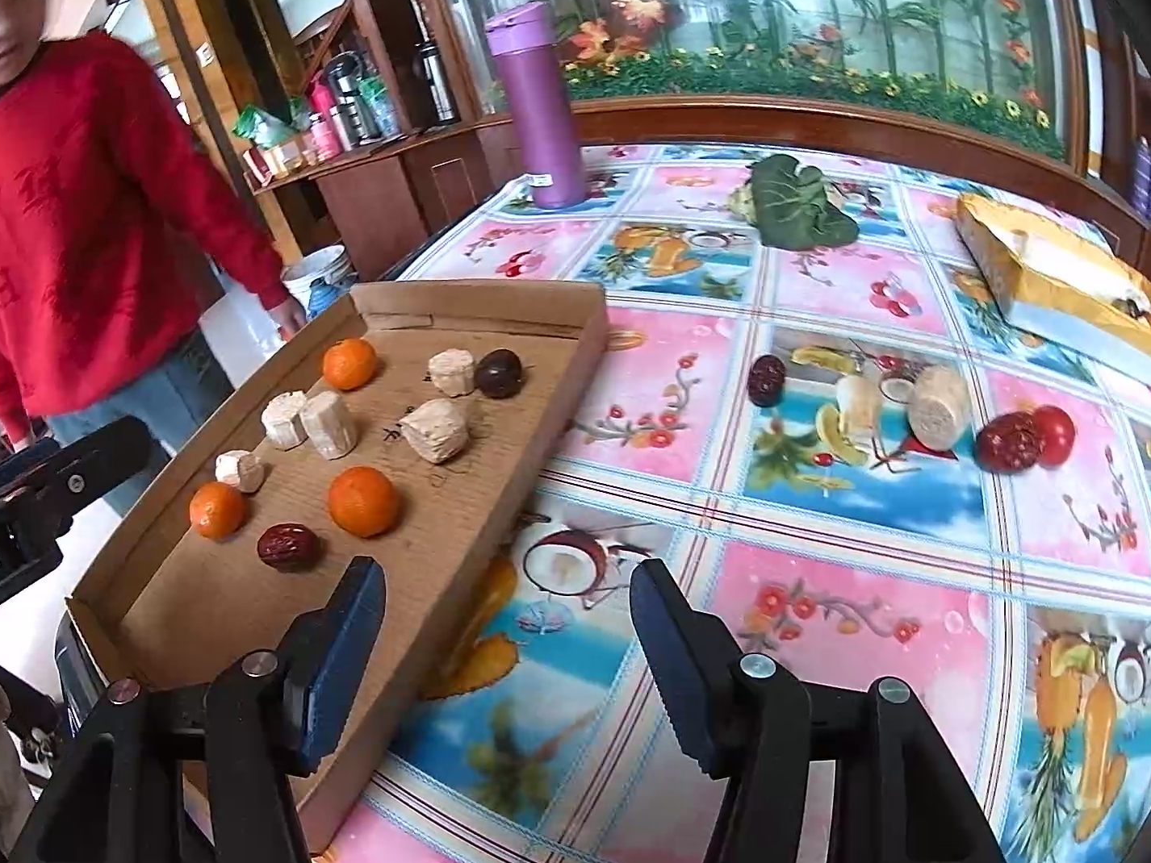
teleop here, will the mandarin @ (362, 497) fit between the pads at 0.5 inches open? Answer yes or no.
no
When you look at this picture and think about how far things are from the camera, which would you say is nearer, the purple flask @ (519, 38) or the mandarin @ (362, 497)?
the mandarin
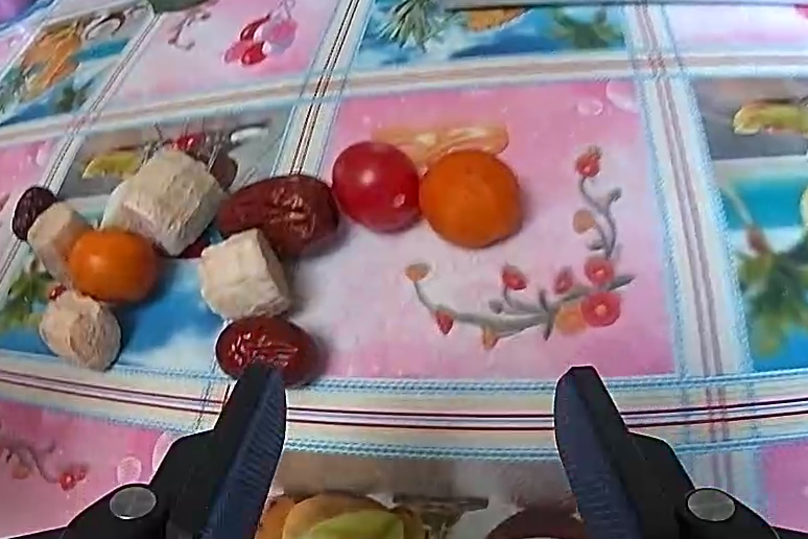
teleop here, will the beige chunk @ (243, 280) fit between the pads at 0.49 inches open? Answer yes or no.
no
